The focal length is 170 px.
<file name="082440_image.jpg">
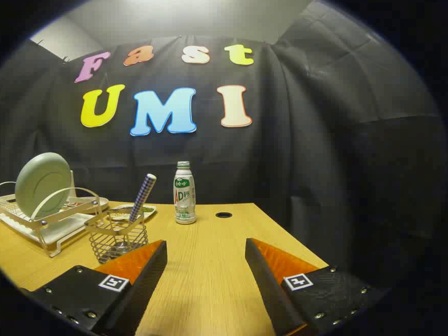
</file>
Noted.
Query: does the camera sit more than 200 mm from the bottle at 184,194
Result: Yes.
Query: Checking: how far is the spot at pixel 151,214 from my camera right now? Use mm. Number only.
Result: 475
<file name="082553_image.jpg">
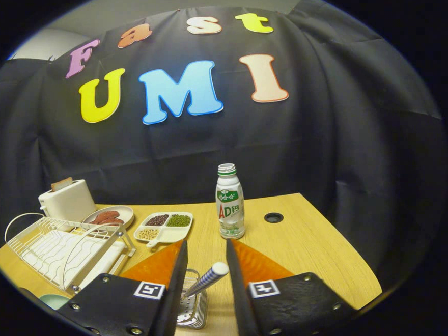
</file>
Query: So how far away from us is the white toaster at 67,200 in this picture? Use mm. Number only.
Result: 376
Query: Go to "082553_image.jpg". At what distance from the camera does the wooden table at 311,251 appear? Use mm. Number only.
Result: 281
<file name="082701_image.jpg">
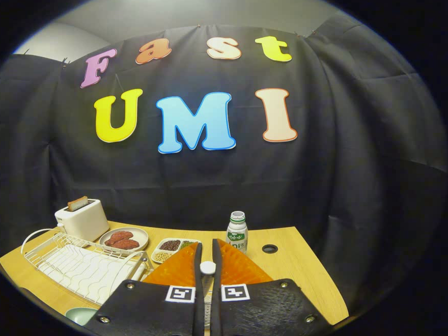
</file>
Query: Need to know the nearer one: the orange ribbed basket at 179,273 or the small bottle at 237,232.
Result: orange ribbed basket
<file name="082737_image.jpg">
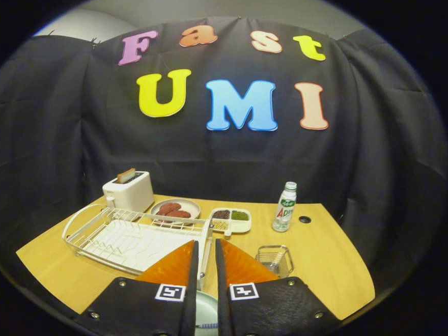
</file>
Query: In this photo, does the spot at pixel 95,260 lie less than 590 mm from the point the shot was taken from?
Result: Yes.
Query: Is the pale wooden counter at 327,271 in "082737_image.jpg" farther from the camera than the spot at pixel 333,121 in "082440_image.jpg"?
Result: No.
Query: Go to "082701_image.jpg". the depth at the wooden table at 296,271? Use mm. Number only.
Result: 364
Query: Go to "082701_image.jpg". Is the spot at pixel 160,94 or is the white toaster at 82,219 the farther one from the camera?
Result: spot at pixel 160,94
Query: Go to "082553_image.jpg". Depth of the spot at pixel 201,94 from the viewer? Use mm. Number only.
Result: 641
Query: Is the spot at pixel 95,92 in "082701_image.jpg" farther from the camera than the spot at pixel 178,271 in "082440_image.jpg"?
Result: Yes.
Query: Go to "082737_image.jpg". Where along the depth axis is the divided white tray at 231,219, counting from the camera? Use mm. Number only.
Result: 601
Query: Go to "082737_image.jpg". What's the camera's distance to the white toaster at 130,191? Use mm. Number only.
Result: 537
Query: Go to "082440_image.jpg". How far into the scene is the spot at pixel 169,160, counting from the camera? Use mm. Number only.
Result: 795
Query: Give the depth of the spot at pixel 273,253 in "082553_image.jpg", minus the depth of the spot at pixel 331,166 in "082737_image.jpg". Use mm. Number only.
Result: -494
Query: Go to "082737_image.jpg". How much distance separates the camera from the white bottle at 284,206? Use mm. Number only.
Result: 510
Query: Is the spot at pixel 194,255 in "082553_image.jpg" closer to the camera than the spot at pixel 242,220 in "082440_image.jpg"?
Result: Yes.
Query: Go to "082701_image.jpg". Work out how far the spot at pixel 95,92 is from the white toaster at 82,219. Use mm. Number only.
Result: 815
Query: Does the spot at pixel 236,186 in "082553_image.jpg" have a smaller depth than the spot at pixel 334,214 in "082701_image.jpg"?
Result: Yes.
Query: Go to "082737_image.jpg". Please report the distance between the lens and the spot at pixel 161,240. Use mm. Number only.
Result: 449
